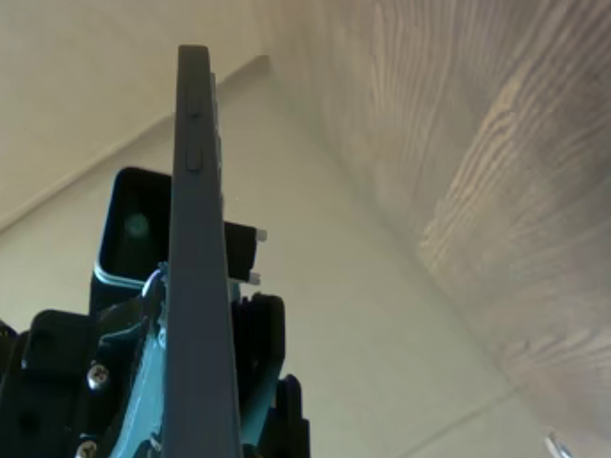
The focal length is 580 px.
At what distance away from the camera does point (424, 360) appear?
86.9cm

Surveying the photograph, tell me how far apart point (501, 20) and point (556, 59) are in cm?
3.9

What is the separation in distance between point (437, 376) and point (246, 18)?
57.7 cm

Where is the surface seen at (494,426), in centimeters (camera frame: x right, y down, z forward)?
(26.1, 27.8, 84.0)

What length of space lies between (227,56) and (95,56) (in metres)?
0.225

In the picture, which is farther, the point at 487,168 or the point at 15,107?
the point at 15,107

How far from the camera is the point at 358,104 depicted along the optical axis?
2.104 ft

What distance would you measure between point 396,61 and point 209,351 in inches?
17.70

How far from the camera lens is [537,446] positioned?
82.9cm

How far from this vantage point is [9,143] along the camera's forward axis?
2.475 feet

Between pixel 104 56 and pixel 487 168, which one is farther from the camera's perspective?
pixel 104 56

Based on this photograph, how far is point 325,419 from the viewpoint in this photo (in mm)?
867

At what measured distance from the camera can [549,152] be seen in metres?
0.370

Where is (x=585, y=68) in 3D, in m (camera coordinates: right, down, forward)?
(0.130, -0.075, 0.297)

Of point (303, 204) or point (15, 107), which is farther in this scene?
point (303, 204)

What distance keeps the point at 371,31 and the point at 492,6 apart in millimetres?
174

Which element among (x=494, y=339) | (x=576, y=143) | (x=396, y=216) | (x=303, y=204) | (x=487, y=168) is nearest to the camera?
(x=576, y=143)

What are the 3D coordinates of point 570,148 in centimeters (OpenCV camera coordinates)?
(14.6, -4.4, 35.1)

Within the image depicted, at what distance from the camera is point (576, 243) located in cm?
41.3

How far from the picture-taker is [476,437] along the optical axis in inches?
33.06

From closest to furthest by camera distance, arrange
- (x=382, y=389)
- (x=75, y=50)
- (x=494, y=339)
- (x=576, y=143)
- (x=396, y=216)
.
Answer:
(x=576, y=143), (x=75, y=50), (x=494, y=339), (x=396, y=216), (x=382, y=389)

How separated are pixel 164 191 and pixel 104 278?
0.039 m

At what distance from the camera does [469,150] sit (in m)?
0.469
